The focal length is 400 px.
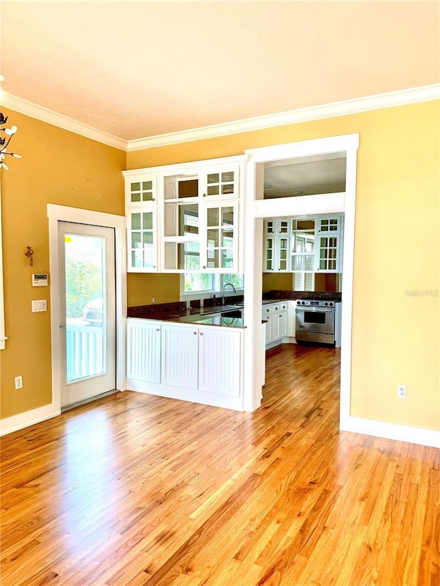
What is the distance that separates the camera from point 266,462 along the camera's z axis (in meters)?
3.08

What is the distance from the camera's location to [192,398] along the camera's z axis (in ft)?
14.6

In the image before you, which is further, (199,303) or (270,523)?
(199,303)

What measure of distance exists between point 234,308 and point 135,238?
6.93 ft

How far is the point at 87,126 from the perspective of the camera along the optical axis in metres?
4.17

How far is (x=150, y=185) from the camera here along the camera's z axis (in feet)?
15.1

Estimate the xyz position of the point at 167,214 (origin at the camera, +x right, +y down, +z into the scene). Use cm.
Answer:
(-61, -91, 461)

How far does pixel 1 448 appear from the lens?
3.30m

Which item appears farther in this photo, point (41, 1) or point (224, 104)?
point (224, 104)

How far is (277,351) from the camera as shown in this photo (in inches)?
288

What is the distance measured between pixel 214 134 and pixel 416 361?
2985mm

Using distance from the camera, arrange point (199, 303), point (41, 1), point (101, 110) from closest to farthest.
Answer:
1. point (41, 1)
2. point (101, 110)
3. point (199, 303)

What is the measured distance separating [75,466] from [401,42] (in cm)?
371

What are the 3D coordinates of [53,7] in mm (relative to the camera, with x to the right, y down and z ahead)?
(-934, -1609, 2240)

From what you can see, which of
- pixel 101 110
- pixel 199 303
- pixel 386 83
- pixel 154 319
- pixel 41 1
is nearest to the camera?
pixel 41 1

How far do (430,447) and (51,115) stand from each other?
4546mm

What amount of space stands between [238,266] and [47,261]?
1.89 metres

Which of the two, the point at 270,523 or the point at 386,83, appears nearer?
the point at 270,523

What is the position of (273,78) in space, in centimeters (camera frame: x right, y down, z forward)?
(41, -166, 308)

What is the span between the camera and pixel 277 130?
12.9 ft

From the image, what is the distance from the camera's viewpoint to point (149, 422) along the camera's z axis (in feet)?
12.7

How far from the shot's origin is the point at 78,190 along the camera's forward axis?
4207 millimetres

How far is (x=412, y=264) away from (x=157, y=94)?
2.61 metres
